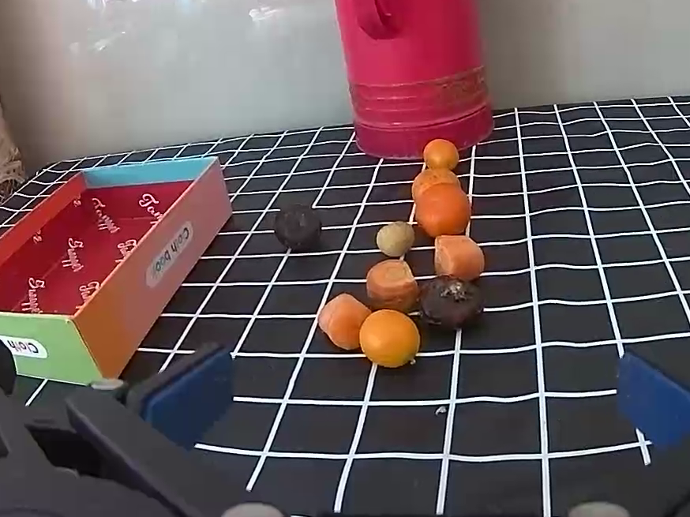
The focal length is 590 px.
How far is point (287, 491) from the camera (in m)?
0.246
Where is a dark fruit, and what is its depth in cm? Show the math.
Pixel: (448, 301)
Edge pixels: (421, 296), (481, 311)
Size in the image = √((481 - 421)² + (311 - 296)²) = 62 px
Real size ≈ 3.6 cm
Depth = focal length · real size / size in the image = 590 · 3.6 / 62 = 34.3 cm
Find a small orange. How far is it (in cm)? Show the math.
Pixel: (387, 337)
Edge pixels: (359, 339), (419, 339)
Size in the image = 419 - 359 = 60 px
Real size ≈ 3.2 cm
Depth = focal length · real size / size in the image = 590 · 3.2 / 60 = 31.5 cm
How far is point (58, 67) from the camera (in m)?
0.713
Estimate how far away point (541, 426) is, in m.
0.264
